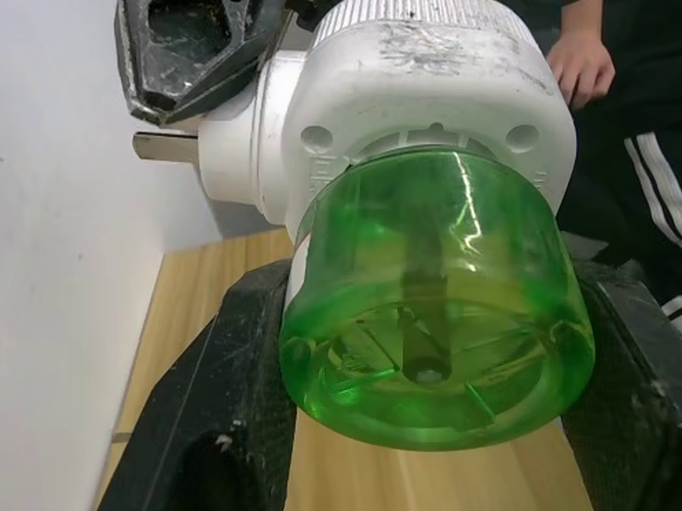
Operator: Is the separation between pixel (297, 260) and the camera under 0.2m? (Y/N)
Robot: Y
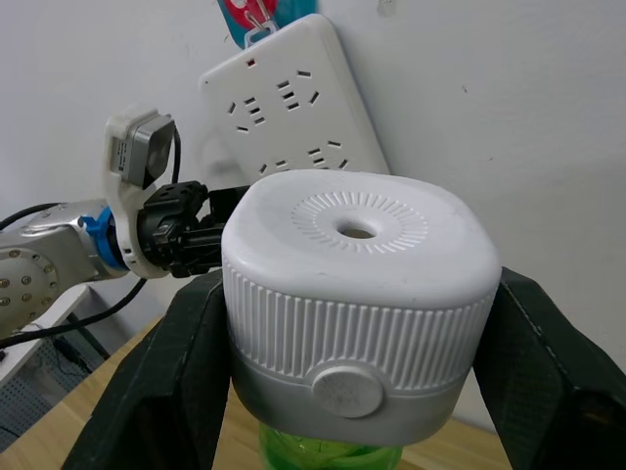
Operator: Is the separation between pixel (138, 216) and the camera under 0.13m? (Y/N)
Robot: N
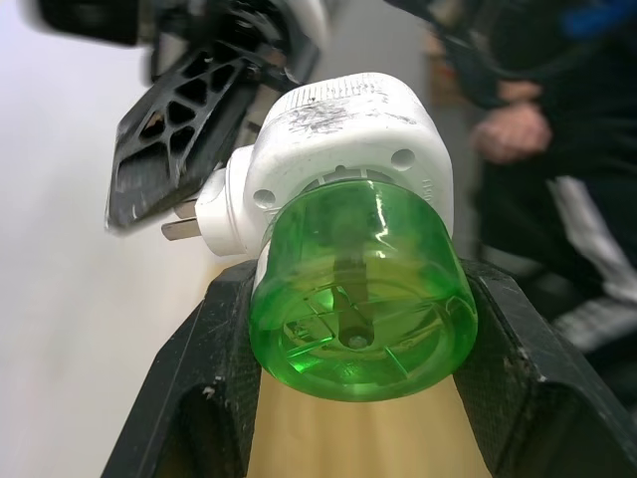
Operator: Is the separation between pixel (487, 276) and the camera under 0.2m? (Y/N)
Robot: Y
